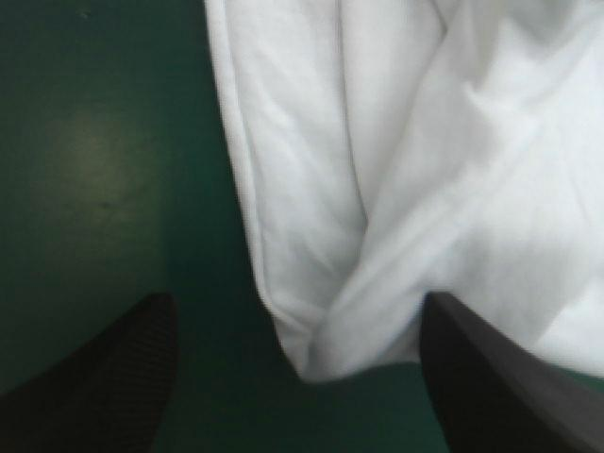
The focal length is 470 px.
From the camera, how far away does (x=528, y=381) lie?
7.7 cm

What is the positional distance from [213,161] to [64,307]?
0.201 feet

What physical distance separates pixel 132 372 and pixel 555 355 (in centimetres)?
11.4

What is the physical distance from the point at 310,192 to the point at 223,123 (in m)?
0.029

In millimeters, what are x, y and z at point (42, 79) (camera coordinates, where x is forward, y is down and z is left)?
(121, -32, 66)

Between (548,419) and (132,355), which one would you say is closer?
(548,419)

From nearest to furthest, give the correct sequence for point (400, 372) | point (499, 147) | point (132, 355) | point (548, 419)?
1. point (548, 419)
2. point (132, 355)
3. point (499, 147)
4. point (400, 372)

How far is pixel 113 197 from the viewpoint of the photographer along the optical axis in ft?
0.419

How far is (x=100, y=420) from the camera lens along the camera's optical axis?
0.256 ft

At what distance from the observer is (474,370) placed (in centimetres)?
9.0

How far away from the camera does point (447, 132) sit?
116mm

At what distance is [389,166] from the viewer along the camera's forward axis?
120 millimetres

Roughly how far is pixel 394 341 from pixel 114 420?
71mm

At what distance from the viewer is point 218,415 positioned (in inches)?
5.61

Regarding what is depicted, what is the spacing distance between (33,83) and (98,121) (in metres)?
0.018

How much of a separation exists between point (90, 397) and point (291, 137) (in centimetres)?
7.3

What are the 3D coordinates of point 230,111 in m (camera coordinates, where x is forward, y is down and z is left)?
(0.120, -0.023, 0.017)

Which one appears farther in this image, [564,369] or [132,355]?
[564,369]

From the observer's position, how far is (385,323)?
12.1 cm

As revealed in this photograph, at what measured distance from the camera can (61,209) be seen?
12.9cm

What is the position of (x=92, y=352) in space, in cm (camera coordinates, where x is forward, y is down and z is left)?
(8.7, 2.8, 3.8)

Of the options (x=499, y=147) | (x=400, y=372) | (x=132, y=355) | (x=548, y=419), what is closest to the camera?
(x=548, y=419)
